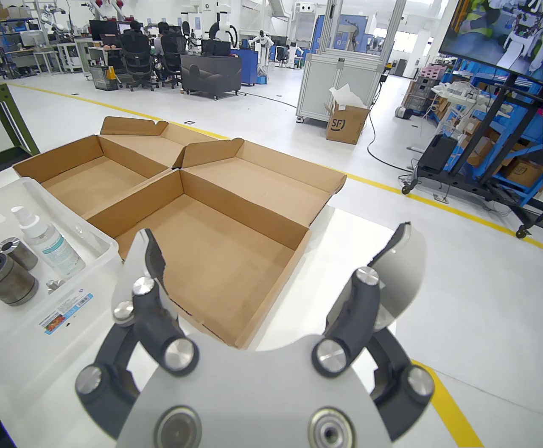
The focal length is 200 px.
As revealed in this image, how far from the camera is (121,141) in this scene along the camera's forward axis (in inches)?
21.58

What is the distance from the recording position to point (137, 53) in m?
3.31

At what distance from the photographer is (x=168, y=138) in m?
0.70

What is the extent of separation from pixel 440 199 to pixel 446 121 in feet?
3.31

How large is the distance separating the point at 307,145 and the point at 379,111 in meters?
2.54

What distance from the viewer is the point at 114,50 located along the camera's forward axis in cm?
325.0

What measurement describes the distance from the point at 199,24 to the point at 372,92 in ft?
11.42

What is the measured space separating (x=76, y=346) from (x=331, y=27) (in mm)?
3030

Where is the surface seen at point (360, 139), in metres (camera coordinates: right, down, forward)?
(1.239, -0.973, 2.539)

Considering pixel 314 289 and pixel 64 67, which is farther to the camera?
pixel 64 67

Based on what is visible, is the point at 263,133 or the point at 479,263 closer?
the point at 479,263

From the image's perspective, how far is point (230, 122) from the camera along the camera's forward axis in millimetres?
2623

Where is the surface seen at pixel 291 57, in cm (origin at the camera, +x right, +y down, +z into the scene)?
(82.2, -458.3, 569.4)

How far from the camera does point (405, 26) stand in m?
3.95

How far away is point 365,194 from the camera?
161.2 cm

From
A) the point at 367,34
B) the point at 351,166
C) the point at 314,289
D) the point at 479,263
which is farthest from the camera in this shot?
the point at 367,34

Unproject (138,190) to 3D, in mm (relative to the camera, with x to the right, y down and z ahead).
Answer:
(-242, -49, 391)

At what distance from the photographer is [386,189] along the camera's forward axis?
1689mm

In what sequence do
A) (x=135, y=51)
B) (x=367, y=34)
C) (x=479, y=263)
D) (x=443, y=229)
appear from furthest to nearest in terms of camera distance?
(x=135, y=51), (x=367, y=34), (x=443, y=229), (x=479, y=263)

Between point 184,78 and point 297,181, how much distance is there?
394.8cm

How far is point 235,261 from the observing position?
1.203ft

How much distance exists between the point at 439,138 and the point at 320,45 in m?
1.74

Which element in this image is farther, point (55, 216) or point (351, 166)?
point (351, 166)
